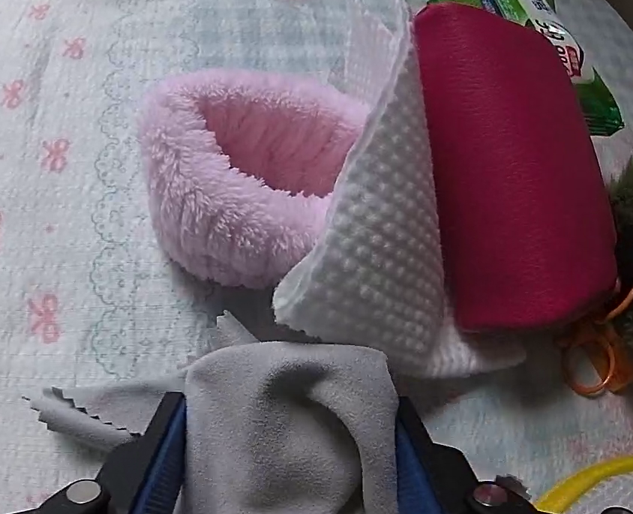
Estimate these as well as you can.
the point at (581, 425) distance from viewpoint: 0.14 meters
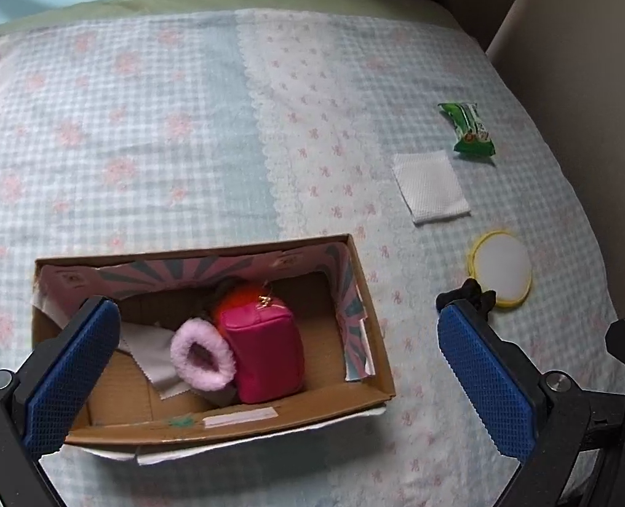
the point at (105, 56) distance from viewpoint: 0.50 meters
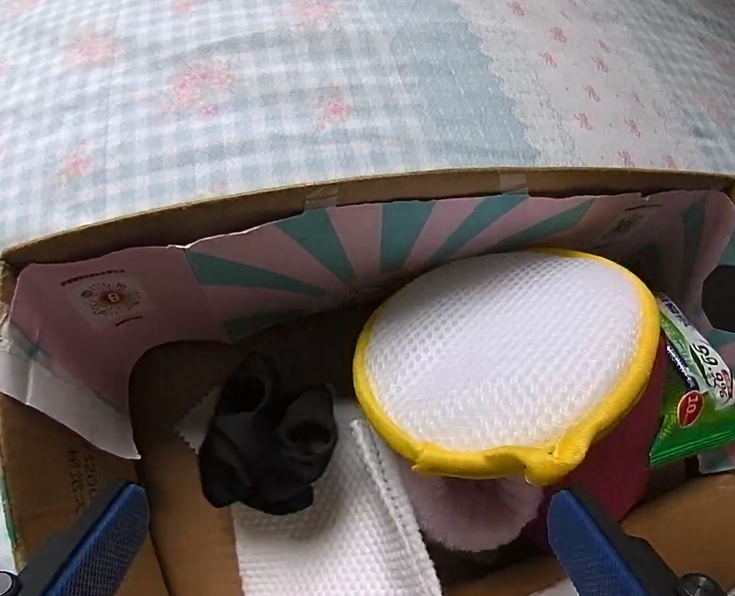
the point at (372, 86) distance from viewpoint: 0.29 meters
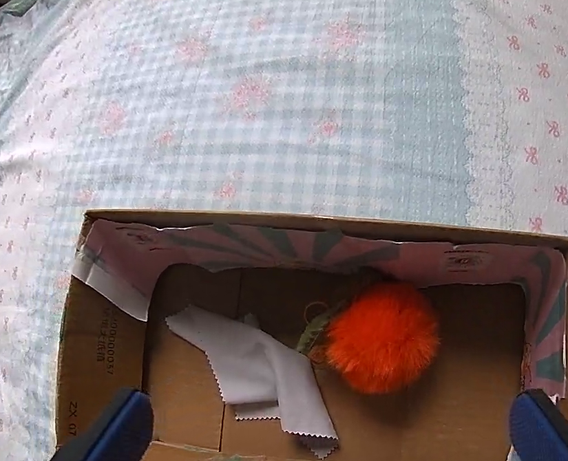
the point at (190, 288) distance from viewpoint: 0.34 meters
